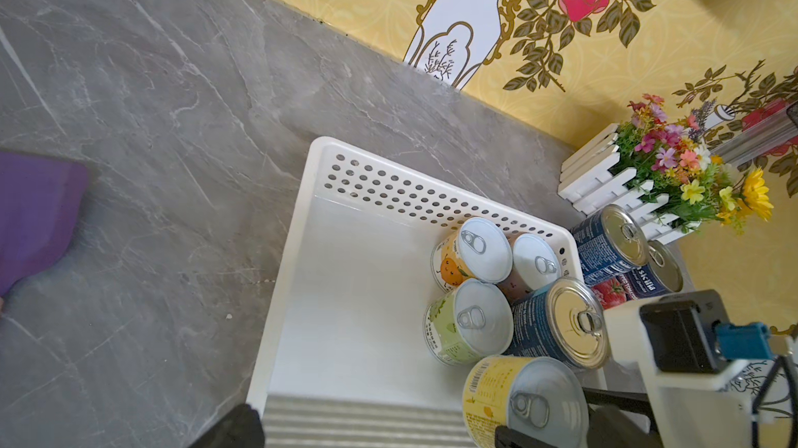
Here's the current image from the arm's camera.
Operator: Which way, and how far, should the hand shift sideways to be centered on the dark blue can at (611, 242)? In millimeters, please.
Robot: 244 millimeters right
Operator: Which way, and how far, should the hand shift sideways to be centered on the white holed basket at (353, 394)? In millimeters, please.
Robot: 61 millimeters left
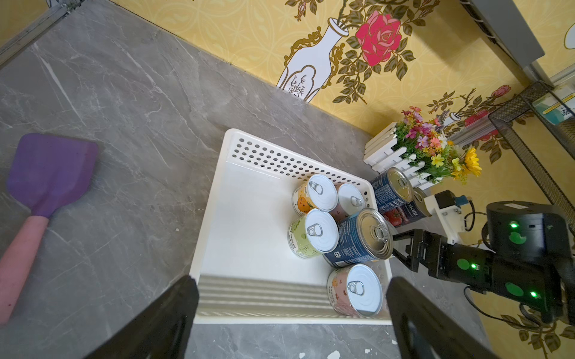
Operator: Which way, and how far, should the hand shift sideways to be centered on the white holed basket at (258, 284)? In millimeters, please.
Robot: 49 millimeters left
Operator: Which way, and how far, should the hand shift sideways to be centered on the pink can at (354, 286)? In millimeters, please.
Robot: 111 millimeters right
